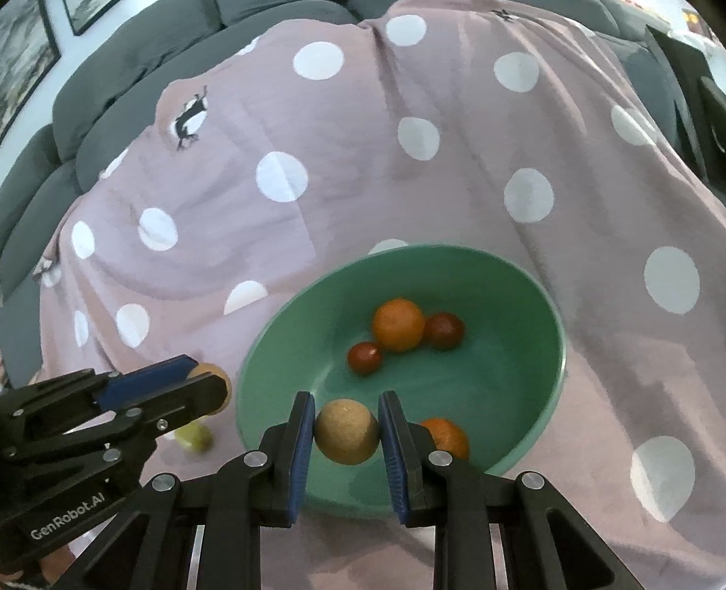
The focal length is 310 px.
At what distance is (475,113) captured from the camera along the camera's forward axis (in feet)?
1.124

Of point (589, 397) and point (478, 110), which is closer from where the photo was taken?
point (589, 397)

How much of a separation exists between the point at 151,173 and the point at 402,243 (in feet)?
1.245

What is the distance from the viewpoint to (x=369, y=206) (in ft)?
1.338

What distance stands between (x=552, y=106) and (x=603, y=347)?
288 millimetres

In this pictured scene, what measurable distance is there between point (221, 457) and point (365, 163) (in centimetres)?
38.1

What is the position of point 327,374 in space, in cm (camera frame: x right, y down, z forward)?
(-3.1, 7.0, 26.6)

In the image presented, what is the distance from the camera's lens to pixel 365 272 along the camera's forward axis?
26.5cm

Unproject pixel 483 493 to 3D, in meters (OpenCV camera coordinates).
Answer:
(0.030, 0.048, 0.060)

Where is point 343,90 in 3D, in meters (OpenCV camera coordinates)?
(-0.021, -0.271, 0.345)

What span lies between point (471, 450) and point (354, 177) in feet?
1.142

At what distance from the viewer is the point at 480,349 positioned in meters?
0.231

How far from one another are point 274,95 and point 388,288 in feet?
0.979

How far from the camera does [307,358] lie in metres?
0.257

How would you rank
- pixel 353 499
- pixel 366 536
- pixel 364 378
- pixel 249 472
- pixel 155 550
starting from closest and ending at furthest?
pixel 155 550 < pixel 249 472 < pixel 366 536 < pixel 353 499 < pixel 364 378

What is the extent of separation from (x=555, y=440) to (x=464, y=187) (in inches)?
12.39

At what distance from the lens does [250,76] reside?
0.330m

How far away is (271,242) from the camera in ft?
1.332

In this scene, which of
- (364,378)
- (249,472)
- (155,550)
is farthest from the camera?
(364,378)

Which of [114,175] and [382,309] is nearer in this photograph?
[382,309]

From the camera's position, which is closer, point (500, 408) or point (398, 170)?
point (500, 408)

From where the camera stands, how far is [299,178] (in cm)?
38.0

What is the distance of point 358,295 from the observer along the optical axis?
0.272 metres
